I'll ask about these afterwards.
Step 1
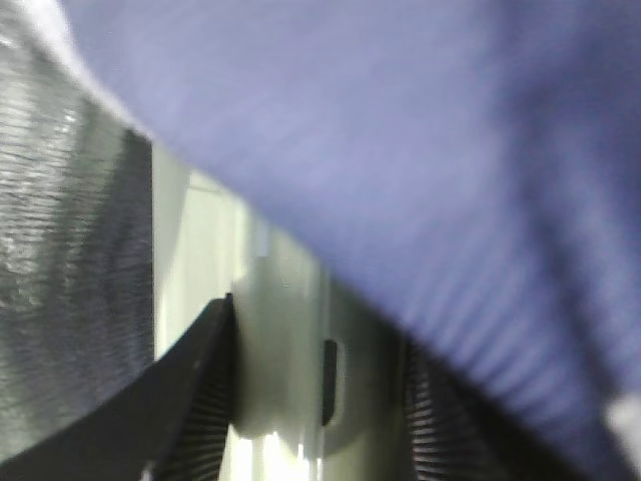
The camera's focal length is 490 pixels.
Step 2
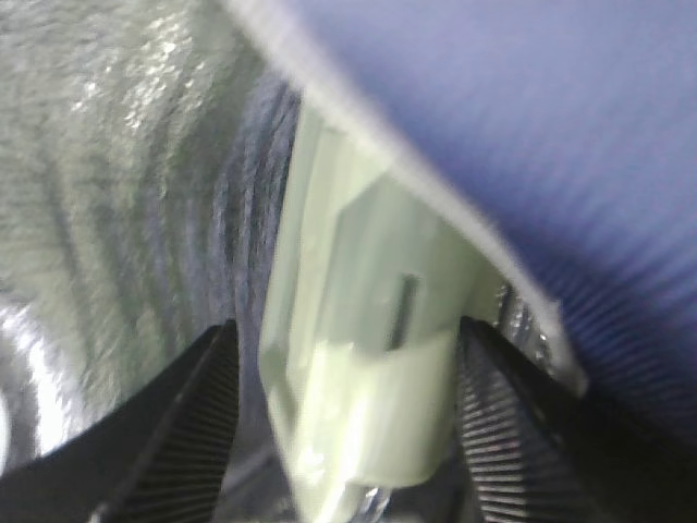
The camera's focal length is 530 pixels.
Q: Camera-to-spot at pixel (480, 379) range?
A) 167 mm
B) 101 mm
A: B)
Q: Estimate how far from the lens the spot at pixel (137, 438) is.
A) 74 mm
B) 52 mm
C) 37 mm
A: A)
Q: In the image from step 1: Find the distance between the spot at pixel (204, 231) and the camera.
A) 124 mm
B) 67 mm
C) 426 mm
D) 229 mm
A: A)
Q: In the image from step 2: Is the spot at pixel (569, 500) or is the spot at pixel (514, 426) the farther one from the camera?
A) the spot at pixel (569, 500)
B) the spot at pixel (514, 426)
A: B)
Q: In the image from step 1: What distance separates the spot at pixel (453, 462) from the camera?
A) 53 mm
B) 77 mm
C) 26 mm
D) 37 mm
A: B)
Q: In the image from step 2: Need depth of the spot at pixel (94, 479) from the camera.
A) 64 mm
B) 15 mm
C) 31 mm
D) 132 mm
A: A)
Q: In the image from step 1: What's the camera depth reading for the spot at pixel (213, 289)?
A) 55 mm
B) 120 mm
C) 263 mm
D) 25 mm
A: B)
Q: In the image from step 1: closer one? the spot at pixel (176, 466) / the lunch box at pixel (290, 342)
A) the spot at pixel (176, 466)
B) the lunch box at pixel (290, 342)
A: A)
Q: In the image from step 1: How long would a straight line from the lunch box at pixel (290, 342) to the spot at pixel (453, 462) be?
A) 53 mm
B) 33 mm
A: B)
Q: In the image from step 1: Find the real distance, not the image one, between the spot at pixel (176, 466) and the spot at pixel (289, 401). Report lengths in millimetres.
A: 27 mm
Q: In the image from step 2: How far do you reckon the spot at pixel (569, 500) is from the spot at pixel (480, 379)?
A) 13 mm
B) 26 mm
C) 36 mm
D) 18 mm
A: C)
